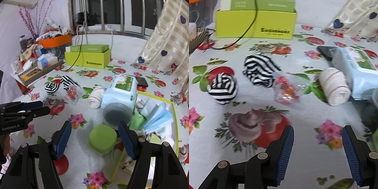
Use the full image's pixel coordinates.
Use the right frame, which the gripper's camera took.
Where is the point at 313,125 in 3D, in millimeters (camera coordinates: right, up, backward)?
(46, -50, -215)

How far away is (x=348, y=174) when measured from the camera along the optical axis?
0.512ft

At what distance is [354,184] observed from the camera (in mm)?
144

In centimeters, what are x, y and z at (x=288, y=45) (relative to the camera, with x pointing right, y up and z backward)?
(1.1, 15.0, -40.7)

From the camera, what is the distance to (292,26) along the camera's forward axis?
407 mm

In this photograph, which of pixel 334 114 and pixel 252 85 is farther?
pixel 252 85

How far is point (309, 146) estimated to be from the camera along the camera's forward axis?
0.188m

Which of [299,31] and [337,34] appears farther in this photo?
[337,34]

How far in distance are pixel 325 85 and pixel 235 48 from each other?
0.275m

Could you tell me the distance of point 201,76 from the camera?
0.893ft

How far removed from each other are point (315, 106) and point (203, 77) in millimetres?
246

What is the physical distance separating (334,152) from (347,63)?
17.9cm

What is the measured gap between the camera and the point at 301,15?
541 mm

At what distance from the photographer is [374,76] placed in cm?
23.5

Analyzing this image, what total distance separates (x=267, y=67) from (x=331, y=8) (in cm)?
46.9

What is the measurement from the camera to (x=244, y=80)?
276 mm
